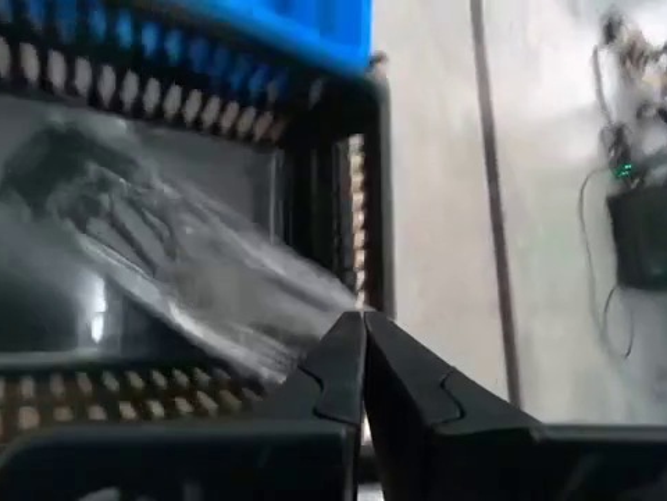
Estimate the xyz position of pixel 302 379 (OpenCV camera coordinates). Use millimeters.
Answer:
(-5, 20, 70)

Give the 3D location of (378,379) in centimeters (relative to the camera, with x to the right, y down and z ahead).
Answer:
(0.8, 2.4, 8.3)

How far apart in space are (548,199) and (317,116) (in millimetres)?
1929

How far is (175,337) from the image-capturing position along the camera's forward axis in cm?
15.9

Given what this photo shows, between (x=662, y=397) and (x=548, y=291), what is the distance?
1060 mm

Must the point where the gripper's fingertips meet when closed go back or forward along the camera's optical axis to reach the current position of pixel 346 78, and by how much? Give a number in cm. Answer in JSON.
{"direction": "forward", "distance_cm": 4.1}

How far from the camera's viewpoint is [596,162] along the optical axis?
2.173 meters

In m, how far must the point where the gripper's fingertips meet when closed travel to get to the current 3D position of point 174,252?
0.086

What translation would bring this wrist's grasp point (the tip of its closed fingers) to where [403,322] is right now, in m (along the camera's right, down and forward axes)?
(0.197, 0.190, 1.219)

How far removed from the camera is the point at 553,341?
1756mm

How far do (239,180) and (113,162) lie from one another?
46 millimetres

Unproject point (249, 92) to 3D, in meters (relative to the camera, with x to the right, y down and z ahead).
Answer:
(-0.029, -0.054, 0.155)

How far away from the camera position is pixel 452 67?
1618mm

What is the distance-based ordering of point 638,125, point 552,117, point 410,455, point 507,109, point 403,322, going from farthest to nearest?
1. point 638,125
2. point 552,117
3. point 507,109
4. point 403,322
5. point 410,455

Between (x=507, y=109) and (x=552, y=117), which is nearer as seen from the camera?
(x=507, y=109)

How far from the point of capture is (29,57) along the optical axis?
0.126 meters

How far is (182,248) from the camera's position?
0.163m

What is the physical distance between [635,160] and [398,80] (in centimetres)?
164.6

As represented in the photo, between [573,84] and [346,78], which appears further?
[573,84]

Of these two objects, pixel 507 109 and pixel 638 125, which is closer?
pixel 507 109

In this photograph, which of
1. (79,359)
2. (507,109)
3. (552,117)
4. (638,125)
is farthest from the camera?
(638,125)

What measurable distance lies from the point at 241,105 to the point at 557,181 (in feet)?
6.705

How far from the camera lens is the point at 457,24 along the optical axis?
66.02 inches

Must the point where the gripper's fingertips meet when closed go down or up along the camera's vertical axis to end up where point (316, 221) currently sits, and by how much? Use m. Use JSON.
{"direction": "up", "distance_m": 0.030}

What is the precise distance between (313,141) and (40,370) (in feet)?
0.391

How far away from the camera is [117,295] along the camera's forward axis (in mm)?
149

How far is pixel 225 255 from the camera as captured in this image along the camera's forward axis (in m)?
0.169
